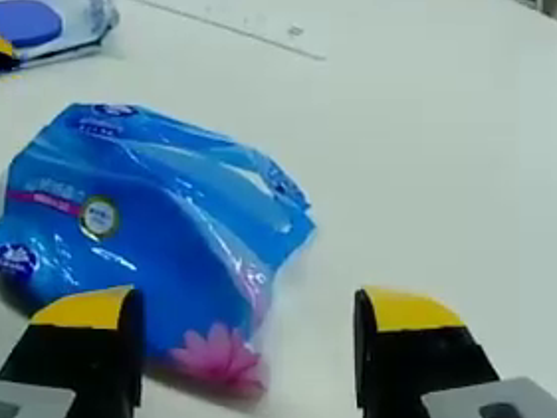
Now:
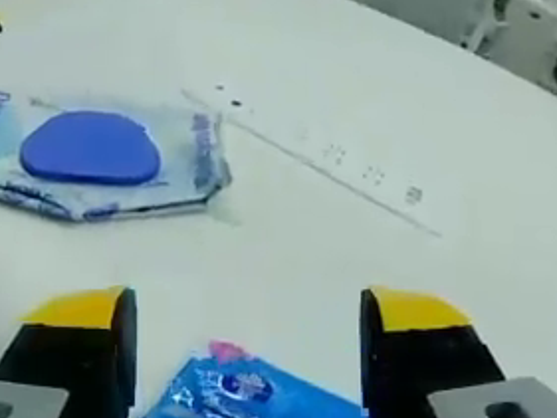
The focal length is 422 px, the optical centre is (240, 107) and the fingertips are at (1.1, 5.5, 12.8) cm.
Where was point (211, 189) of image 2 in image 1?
[102, 32]
